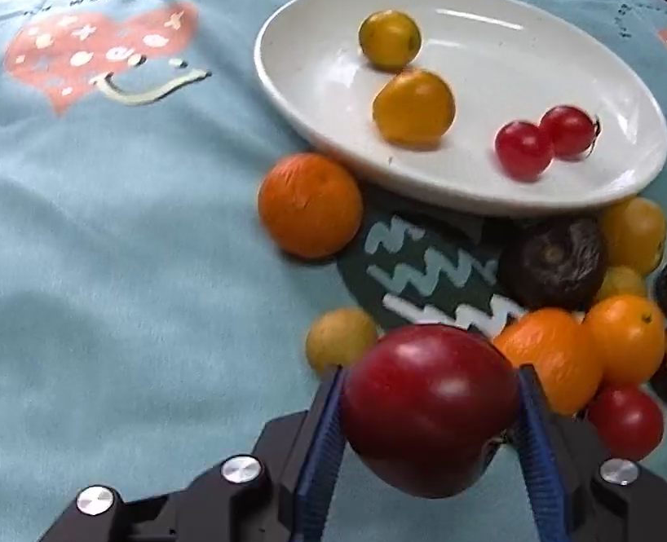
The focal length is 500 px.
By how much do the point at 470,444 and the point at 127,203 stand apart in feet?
0.639

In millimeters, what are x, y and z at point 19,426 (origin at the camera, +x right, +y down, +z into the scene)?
(-124, 60, 159)

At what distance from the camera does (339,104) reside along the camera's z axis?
0.899ft

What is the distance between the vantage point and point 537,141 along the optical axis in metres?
0.229

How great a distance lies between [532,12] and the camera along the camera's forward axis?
33.5 centimetres

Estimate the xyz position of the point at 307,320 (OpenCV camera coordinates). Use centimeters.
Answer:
(-1.0, 1.9, 19.7)

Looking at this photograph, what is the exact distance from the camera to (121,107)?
0.269 meters

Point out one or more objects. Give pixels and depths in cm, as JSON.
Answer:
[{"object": "apple", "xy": [429, 408], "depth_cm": 9.3}, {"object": "white dish", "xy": [592, 74], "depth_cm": 31.0}, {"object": "tabletop", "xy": [21, 302], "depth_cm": 18.8}]

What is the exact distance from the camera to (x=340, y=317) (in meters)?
0.176

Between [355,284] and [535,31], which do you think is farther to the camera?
[535,31]

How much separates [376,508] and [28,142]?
26.2cm

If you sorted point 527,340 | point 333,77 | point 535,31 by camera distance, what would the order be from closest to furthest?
point 527,340 → point 333,77 → point 535,31

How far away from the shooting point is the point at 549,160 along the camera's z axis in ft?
0.768

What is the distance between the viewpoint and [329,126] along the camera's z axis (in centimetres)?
25.7

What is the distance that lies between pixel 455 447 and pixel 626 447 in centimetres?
9.8

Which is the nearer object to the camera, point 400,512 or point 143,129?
point 400,512

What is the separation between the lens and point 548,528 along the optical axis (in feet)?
0.240
